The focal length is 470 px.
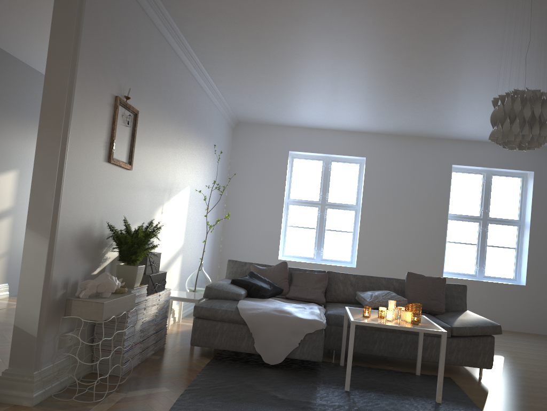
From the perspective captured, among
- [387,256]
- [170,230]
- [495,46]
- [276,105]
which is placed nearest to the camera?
[495,46]

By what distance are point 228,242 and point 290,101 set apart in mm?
2528

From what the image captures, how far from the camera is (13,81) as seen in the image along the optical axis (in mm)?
5429

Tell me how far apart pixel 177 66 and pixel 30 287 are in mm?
2668

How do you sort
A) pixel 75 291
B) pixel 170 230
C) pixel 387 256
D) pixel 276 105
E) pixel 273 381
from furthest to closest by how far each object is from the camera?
pixel 387 256 → pixel 276 105 → pixel 170 230 → pixel 273 381 → pixel 75 291

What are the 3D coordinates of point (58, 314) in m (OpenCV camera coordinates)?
(-1.28, 0.60, 2.83)

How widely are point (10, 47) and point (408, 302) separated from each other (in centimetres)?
500

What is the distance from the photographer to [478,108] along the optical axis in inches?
220

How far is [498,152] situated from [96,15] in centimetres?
621

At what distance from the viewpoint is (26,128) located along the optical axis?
575cm

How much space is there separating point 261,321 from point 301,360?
0.61 meters

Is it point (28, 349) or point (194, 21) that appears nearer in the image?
point (28, 349)

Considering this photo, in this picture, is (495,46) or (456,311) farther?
(456,311)

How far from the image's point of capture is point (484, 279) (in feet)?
24.0

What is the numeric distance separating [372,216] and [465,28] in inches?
155

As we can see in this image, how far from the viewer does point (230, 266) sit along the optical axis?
5.17 meters

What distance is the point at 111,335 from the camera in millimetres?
3242

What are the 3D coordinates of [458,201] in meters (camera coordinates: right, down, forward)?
(2.91, -0.18, 7.46)

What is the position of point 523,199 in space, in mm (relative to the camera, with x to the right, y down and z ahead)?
(3871, -211, 7327)

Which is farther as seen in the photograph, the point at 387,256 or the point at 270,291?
the point at 387,256

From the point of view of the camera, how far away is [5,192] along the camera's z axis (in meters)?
5.48

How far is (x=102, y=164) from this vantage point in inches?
126

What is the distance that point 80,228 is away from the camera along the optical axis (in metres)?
2.99
